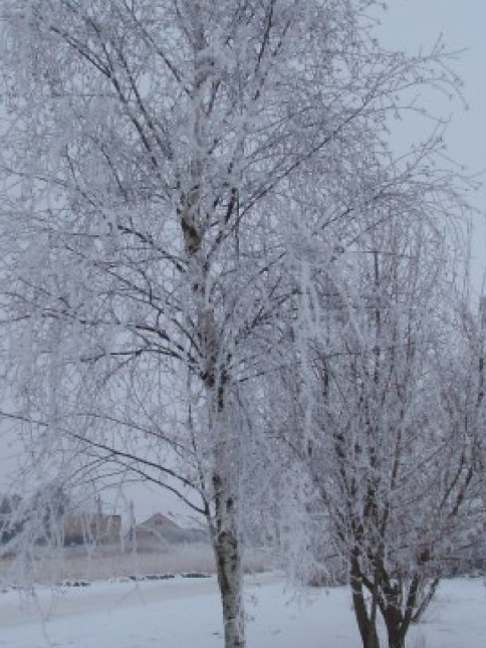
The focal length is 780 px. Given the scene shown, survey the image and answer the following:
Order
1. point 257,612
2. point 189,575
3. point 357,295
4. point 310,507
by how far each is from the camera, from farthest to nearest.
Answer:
point 189,575 → point 257,612 → point 310,507 → point 357,295

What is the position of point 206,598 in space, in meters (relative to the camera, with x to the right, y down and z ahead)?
(-0.95, 7.10, 19.92)

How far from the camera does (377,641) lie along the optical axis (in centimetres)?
847

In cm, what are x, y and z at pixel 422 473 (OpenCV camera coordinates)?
(202, 169, 882)

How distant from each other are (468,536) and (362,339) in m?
6.35

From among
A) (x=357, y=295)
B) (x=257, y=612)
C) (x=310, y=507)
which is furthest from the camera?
(x=257, y=612)

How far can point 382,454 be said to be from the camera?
26.3 ft

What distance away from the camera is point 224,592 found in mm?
4692

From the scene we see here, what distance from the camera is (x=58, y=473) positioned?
4.42 meters

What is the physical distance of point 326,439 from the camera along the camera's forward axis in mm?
7484

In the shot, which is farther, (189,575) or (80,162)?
(189,575)

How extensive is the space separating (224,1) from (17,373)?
103 inches

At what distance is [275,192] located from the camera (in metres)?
4.79

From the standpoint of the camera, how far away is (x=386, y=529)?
8240mm

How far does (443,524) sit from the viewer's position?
8672 millimetres

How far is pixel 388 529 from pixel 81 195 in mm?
5417

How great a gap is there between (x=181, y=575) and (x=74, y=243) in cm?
3152

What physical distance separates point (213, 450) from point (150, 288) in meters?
1.02

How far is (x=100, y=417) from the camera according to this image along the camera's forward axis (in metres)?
4.61

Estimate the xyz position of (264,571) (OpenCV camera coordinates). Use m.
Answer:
(0.93, 10.65, 33.27)

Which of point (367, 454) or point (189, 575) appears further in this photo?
point (189, 575)

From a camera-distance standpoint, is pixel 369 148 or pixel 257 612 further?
pixel 257 612

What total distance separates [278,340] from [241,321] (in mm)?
263
